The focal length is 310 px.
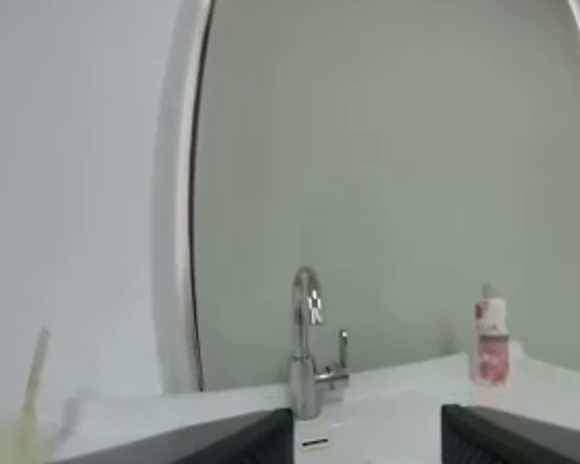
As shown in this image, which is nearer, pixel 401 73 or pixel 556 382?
pixel 556 382

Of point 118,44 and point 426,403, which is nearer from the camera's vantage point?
point 426,403

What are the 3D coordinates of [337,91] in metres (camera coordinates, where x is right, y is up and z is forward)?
(0.112, 0.370, 0.779)

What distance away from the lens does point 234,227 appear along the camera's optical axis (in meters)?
0.728

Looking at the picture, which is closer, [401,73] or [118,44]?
[118,44]

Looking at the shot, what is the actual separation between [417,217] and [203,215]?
0.520 meters

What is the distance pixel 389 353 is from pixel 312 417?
30.5cm

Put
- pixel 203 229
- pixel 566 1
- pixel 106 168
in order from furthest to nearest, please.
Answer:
pixel 566 1 > pixel 203 229 > pixel 106 168

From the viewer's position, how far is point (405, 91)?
78.4 centimetres

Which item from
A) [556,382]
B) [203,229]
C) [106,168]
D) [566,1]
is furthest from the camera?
[566,1]

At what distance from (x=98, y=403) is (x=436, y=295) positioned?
2.560ft

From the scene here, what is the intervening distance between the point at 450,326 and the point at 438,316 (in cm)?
4.8

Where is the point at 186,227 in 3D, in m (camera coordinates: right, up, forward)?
(-0.234, 0.011, 0.716)

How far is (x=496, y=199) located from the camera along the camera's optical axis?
74.9 cm

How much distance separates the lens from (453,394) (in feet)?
1.498

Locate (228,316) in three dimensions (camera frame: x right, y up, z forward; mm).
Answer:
(-143, -188, 697)

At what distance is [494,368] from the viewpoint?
18.53 inches

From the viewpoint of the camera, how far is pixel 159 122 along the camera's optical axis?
0.614 meters

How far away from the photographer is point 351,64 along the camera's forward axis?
79.2 cm

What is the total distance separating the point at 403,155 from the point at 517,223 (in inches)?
15.73

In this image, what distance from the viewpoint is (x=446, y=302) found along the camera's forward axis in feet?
2.322

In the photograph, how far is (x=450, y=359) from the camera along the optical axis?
55.9 centimetres

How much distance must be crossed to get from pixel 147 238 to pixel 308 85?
0.534 metres
